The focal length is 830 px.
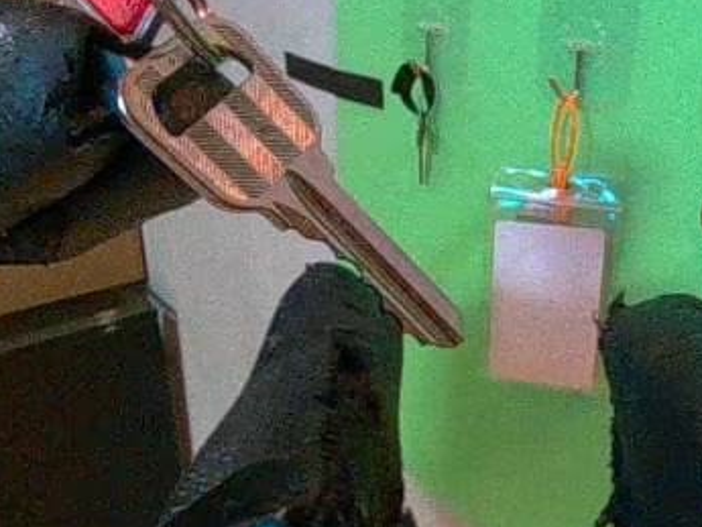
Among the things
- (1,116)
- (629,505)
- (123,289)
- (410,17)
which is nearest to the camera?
(629,505)

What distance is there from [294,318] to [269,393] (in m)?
0.026

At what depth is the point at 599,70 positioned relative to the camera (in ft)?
1.003

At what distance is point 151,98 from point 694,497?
0.077 m

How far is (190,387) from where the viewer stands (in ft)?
2.848

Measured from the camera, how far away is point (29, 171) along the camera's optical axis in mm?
103

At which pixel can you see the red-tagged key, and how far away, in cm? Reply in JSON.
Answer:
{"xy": [285, 163], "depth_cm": 11.4}

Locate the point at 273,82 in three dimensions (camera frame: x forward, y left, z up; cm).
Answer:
(11.4, 1.0, 2.5)

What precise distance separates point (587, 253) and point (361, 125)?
0.171 m

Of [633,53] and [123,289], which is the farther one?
[123,289]

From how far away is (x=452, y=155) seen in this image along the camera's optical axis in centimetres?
38.9

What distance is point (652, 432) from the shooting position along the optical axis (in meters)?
0.077

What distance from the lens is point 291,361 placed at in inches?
3.33

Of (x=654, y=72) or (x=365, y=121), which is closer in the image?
(x=654, y=72)

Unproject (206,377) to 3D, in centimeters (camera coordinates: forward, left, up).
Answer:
(82.5, 13.9, -11.2)

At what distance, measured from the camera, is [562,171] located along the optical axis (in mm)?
333

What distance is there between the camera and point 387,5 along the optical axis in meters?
0.404
